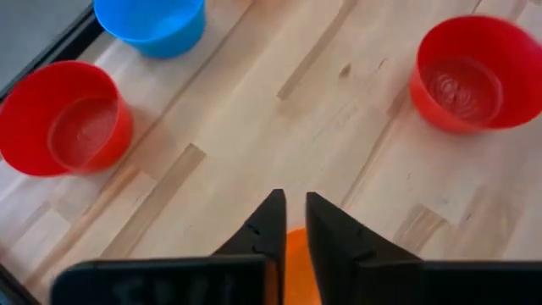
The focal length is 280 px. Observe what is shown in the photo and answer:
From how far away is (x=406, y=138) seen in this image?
0.921 ft

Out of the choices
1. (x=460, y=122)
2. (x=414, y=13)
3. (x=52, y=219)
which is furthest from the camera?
(x=414, y=13)

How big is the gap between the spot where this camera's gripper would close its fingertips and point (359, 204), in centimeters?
17.5

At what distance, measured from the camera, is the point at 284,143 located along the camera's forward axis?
0.287m

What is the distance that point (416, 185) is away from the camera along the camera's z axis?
268 mm

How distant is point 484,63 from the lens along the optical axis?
0.289 meters

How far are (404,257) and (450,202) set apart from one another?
250 millimetres

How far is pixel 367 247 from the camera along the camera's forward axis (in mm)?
63

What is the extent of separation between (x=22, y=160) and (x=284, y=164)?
25.0cm

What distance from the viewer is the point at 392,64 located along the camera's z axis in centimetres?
30.4

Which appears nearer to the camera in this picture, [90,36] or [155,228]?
[155,228]

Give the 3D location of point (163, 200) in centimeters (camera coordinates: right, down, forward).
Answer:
(-11.1, 4.6, 27.8)

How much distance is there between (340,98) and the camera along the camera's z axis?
0.297 metres

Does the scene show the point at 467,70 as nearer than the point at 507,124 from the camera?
No

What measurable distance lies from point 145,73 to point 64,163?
0.428 feet

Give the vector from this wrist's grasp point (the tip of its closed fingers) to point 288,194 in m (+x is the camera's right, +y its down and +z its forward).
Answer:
(0.005, 0.020, 0.163)

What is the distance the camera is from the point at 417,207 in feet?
0.860

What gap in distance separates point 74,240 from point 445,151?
384mm

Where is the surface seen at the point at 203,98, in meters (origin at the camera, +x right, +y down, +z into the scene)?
(-0.078, -0.063, 0.306)

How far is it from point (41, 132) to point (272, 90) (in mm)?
249

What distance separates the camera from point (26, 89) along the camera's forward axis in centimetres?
26.9

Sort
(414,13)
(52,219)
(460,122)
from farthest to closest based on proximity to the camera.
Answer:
(414,13) > (52,219) > (460,122)

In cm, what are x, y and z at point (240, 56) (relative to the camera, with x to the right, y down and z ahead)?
(-3.9, -11.5, 31.8)

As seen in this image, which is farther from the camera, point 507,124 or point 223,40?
point 223,40

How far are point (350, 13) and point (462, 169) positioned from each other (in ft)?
0.701

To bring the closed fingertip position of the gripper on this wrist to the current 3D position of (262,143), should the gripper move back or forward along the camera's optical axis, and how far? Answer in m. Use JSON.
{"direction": "forward", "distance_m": 0.178}

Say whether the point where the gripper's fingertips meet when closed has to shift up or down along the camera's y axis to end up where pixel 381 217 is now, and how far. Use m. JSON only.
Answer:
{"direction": "down", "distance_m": 0.041}
